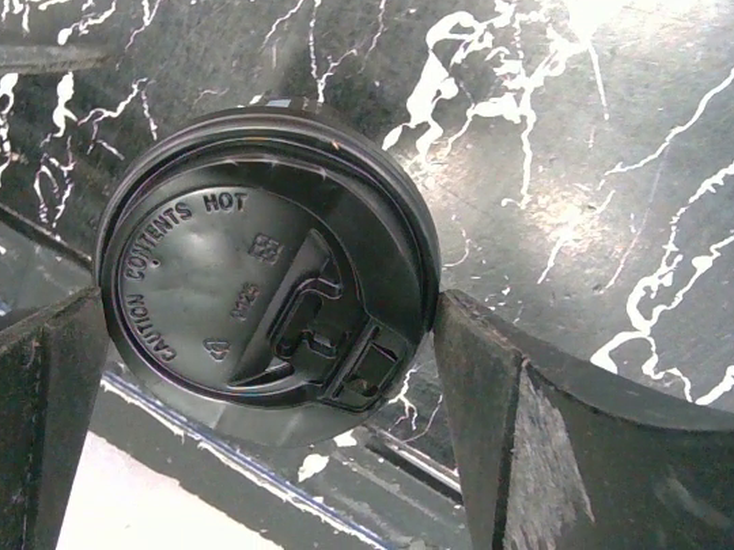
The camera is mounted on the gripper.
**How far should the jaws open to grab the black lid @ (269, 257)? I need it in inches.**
3.1 in

